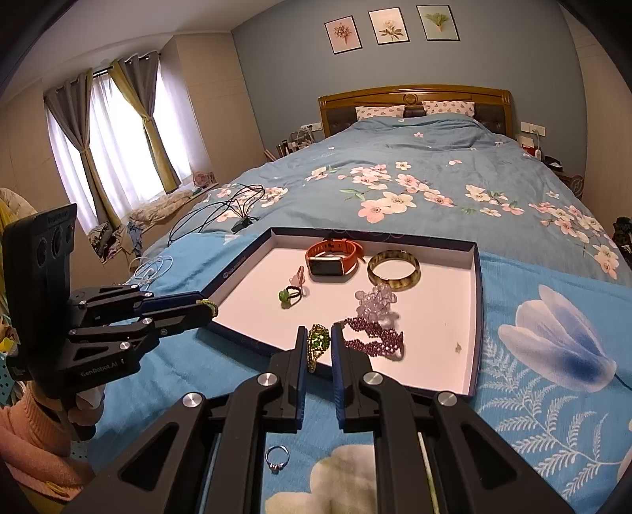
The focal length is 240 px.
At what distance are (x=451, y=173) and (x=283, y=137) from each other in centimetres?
233.8

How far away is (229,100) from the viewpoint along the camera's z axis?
2.099 meters

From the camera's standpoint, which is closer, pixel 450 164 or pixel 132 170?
pixel 450 164

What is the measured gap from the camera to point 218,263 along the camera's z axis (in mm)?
385

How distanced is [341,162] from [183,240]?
0.652m

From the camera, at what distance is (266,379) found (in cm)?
7.9

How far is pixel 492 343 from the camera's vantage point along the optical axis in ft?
0.560

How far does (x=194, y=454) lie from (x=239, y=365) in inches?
7.08

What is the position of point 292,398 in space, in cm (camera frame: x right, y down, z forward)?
(-0.8, 4.2, 7.5)

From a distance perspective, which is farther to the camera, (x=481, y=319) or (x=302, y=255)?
(x=302, y=255)

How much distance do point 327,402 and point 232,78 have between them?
124.72 inches

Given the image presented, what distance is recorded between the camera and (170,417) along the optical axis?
2.17 inches

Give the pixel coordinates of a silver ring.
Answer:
(277,459)

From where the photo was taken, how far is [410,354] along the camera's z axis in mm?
190

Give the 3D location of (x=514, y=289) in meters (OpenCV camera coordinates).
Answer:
(0.219, 0.017, 0.203)

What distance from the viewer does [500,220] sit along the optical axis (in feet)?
1.482

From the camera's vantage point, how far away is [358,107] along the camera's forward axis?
1.775 m

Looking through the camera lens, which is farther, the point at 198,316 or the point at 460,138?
the point at 460,138
